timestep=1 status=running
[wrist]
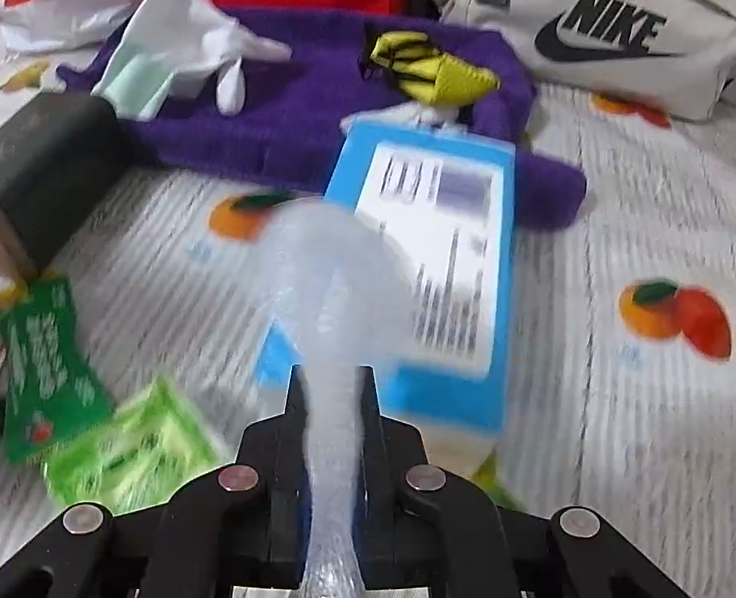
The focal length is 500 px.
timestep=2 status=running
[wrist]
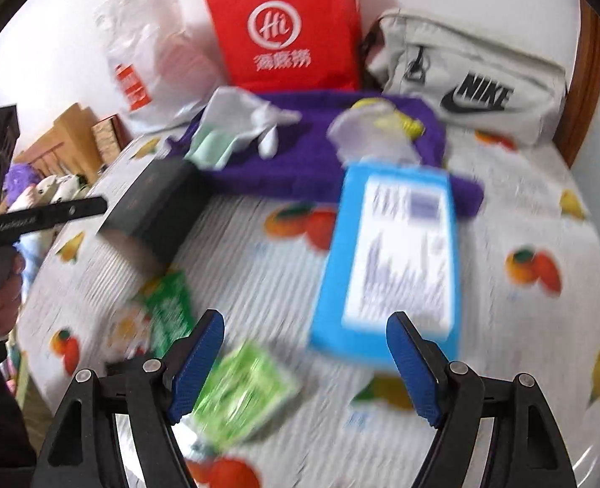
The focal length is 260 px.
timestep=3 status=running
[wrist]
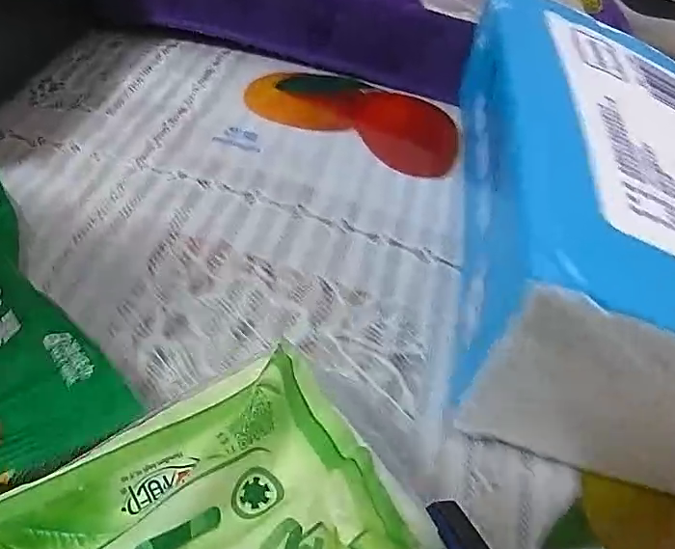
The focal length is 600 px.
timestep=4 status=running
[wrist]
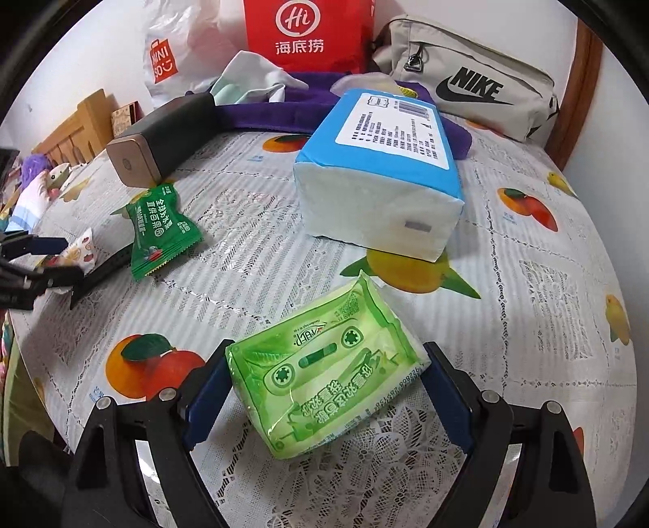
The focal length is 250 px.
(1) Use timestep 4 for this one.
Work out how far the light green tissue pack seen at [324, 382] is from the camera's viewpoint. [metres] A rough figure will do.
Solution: 0.09 m
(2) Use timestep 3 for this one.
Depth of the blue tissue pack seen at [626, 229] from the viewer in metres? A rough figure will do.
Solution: 0.11 m
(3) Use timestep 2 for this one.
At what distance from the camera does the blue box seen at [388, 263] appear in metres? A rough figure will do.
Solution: 0.15 m
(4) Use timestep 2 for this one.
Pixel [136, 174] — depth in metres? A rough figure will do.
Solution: 0.38 m
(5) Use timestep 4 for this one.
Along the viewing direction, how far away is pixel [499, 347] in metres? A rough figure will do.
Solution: 0.12 m
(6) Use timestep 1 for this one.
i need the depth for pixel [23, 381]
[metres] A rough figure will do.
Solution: 0.20 m
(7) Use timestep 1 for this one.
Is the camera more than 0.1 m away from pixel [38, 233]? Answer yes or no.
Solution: yes
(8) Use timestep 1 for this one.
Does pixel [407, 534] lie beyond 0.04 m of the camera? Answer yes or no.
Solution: yes
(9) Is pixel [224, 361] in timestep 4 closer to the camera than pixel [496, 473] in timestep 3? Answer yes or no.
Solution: yes
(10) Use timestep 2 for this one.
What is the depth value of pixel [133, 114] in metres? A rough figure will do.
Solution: 0.41 m
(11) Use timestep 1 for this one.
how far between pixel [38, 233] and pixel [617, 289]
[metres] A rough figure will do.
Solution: 0.34 m
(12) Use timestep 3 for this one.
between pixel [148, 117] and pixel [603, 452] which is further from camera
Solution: pixel [148, 117]
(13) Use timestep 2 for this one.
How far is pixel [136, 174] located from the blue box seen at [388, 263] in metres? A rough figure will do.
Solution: 0.43 m
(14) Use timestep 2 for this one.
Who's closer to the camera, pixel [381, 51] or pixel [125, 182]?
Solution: pixel [381, 51]
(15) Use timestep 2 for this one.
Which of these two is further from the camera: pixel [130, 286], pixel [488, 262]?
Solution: pixel [130, 286]
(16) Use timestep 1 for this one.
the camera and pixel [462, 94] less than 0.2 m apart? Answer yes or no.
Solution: no
